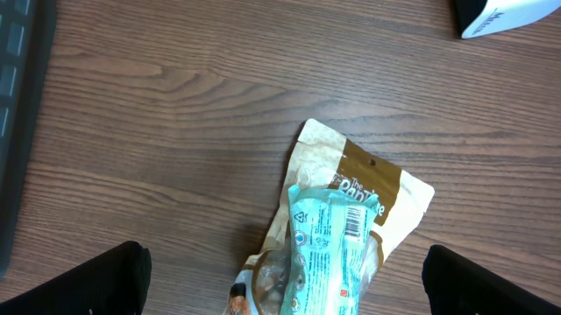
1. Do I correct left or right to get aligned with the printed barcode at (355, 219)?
Right, as far as I can tell.
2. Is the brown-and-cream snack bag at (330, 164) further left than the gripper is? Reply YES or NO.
NO.
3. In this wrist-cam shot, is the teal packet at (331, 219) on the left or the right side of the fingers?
Right, that's it.
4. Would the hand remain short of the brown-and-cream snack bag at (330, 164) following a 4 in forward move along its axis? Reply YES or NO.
YES.
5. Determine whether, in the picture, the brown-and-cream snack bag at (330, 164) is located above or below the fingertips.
In the picture, the brown-and-cream snack bag at (330, 164) is above the fingertips.
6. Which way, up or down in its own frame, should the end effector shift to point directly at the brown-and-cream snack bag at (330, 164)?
It's down.
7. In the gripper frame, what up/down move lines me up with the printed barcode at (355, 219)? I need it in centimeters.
You'd move 8.2 cm down.
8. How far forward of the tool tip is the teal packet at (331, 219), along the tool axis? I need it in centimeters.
About 12.5 cm.
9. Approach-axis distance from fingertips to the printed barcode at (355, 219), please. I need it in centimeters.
12.5 cm in the pointing direction.
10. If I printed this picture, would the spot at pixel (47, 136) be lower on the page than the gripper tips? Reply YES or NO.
NO.
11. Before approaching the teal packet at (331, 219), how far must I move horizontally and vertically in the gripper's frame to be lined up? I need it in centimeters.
It's 4.3 cm right and 8.2 cm down in the gripper's frame.
